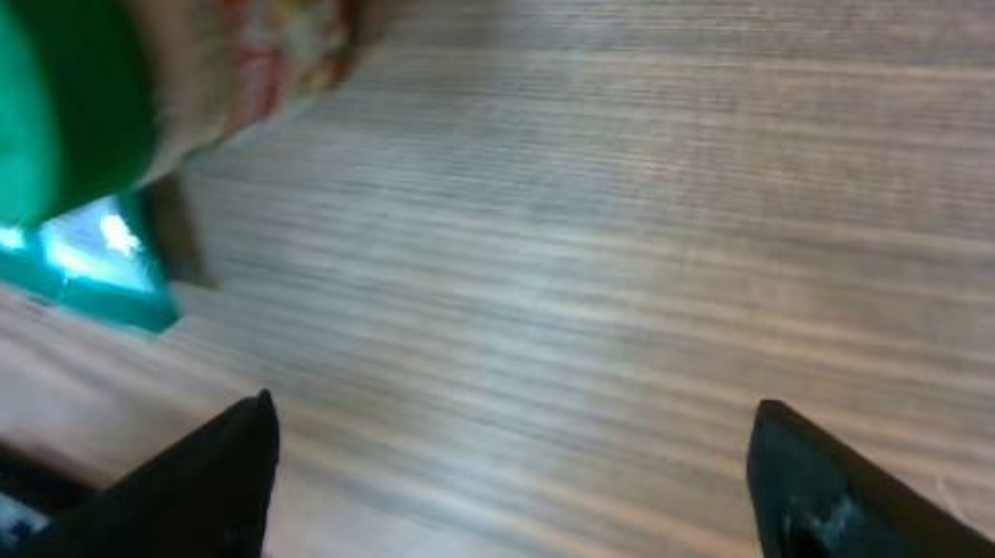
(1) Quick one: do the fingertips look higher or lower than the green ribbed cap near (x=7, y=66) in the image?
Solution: In the image, the fingertips appear lower than the green ribbed cap near (x=7, y=66).
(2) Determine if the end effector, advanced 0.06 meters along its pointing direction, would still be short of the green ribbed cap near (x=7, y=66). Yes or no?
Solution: no
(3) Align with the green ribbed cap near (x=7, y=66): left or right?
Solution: Hmm, left.
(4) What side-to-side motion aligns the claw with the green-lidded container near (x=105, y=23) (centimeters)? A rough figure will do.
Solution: About 7 centimeters left, I think.
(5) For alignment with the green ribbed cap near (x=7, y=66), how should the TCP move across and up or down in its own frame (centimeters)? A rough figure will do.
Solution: Go 8 centimeters left and 4 centimeters up.
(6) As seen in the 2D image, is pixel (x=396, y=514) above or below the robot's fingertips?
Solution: Pixel (x=396, y=514) appears below the robot's fingertips in the 2D image.
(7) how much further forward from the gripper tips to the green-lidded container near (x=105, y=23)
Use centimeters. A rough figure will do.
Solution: Approximately 5 centimeters.
